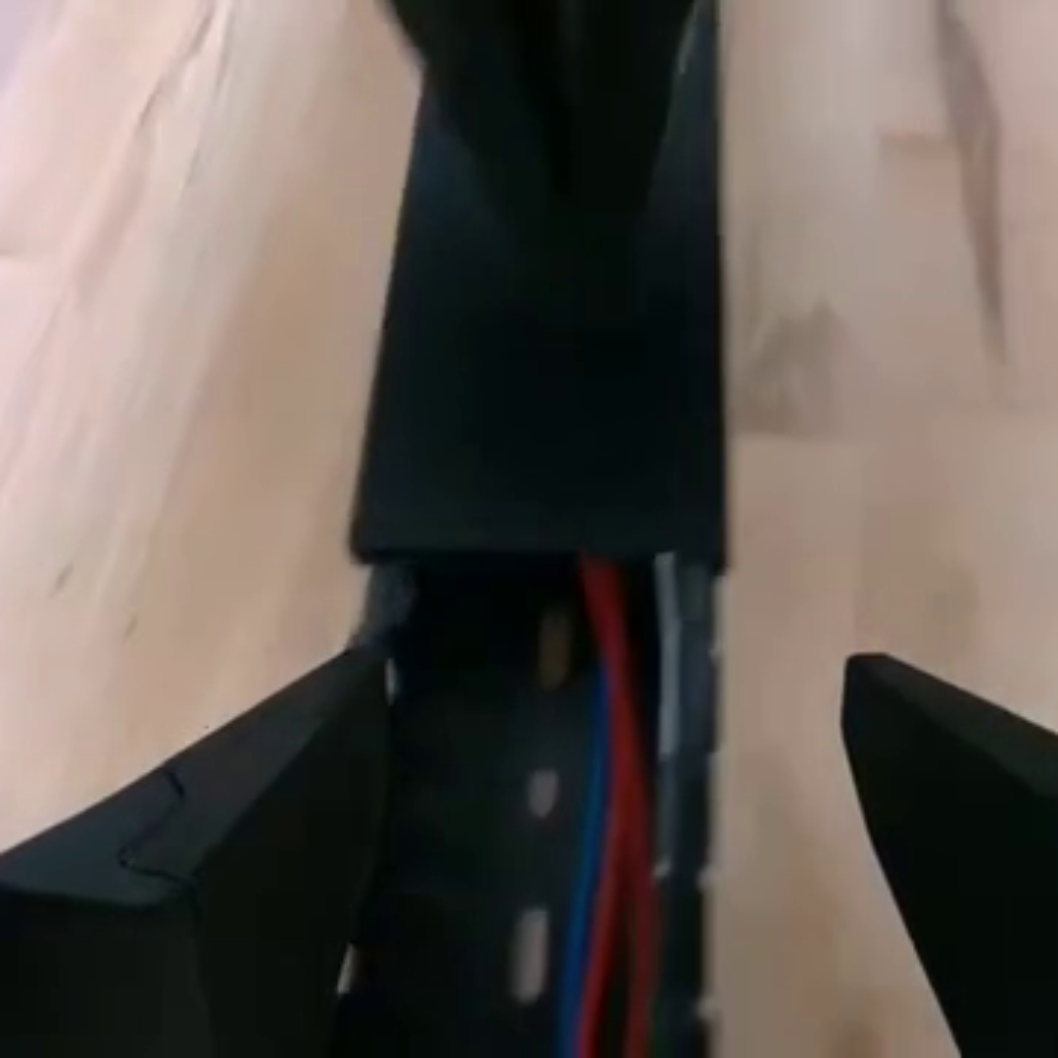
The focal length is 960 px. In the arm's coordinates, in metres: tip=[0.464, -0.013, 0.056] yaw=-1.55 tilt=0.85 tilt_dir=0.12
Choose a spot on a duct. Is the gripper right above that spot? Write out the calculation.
Duct: at (539, 442)
Spot straight below the gripper: (643, 802)
Error right in the picture ≈ -0.011 m
Error up in the picture ≈ 0.039 m
Picture right, in the arm's axes = (cos(yaw), sin(yaw)) = (cos(-1.55), sin(-1.55)) = (0.021, -1.000)
Picture up, in the arm's axes = (-sin(yaw), cos(yaw)) = (1.000, 0.021)
Move = error right × picture right + error up × picture up = -0.011 × (0.021, -1.000) + 0.039 × (1.000, 0.021) = (0.039, 0.012) m
Target = tip + move = (0.464, -0.013) + (0.039, 0.012) = (0.503, -0.001) m
Length of the move = √(0.039² + 0.012²) = 0.041 m
Lined up (within 0.02 m)? 0.041 ≥ 0.02, so no
